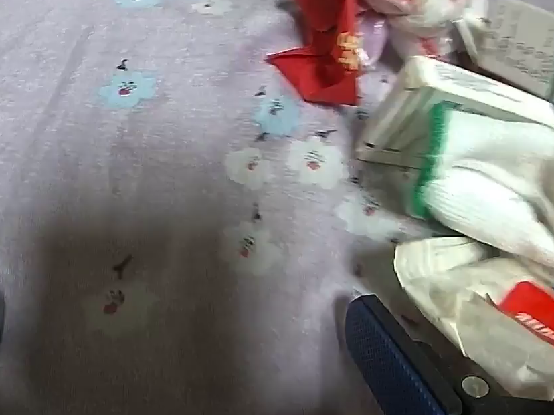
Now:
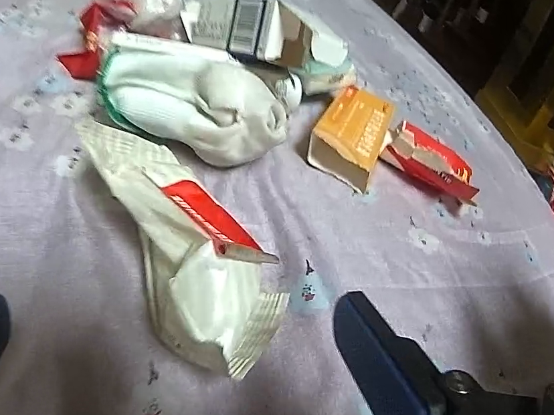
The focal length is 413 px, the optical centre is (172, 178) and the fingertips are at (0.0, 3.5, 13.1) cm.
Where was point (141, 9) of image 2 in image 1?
[423, 2]
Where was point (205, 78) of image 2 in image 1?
out of view
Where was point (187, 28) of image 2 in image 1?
[465, 34]
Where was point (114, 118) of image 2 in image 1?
[413, 208]
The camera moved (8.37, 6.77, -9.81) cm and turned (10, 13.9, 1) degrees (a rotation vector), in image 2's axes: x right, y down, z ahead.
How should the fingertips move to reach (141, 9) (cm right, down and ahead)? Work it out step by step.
In image 1: (423, 2)
Lens distortion: too large to triangulate
Depth ≈ 25.9 cm
Right of the camera ≈ -2.1 cm
Down from the camera ≈ -11.3 cm
From the fingertips = (right, down, depth) - fingertips = (-2.1, -11.3, 25.9) - (0.0, 3.5, 13.1) = (-2.1, -14.8, 12.8) cm
Between the fingers? no
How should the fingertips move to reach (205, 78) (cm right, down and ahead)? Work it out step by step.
In image 1: out of view, so can't triangulate
Depth ≈ 21.0 cm
Right of the camera = (x - centre x) * depth / focal length = (205 - 172) * 21.0 / 413 = 1.7 cm
Down from the camera = (y - centre y) * depth / focal length = (78 - 178) * 21.0 / 413 = -5.1 cm
From the fingertips = (right, down, depth) - fingertips = (1.7, -5.1, 21.0) - (0.0, 3.5, 13.1) = (1.7, -8.6, 7.9) cm
Between the fingers? no
